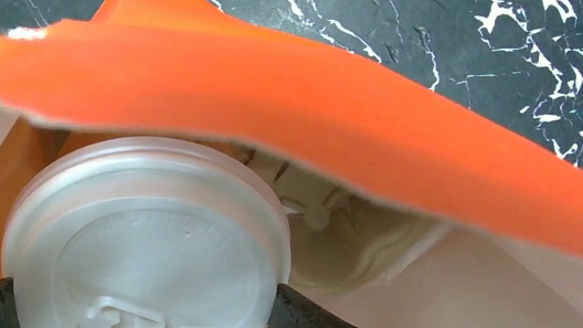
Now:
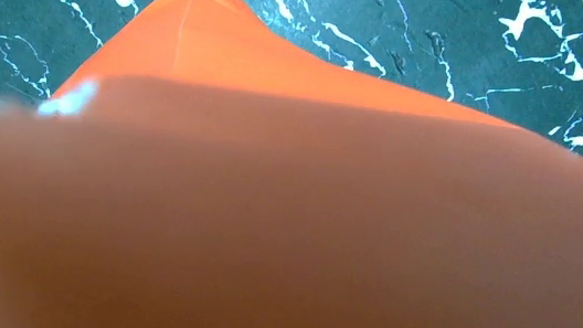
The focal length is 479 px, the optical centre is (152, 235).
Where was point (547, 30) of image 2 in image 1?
[514, 25]
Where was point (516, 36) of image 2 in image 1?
[489, 30]
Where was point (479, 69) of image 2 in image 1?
[460, 57]
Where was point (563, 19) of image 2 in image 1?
[527, 16]
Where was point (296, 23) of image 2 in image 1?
[305, 20]
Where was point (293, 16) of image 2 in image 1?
[303, 13]
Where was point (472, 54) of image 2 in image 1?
[453, 45]
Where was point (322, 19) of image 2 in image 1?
[328, 16]
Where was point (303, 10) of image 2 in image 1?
[311, 9]
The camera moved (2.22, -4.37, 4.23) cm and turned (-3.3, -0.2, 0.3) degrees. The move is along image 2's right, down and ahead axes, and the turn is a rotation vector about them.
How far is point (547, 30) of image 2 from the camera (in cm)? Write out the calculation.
Match in image 1: (514, 25)
Lens distortion: too large to triangulate
Estimated depth ≈ 25.4 cm
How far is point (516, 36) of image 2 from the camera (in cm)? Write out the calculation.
Match in image 1: (489, 30)
Lens distortion: too large to triangulate
Estimated depth ≈ 25.6 cm
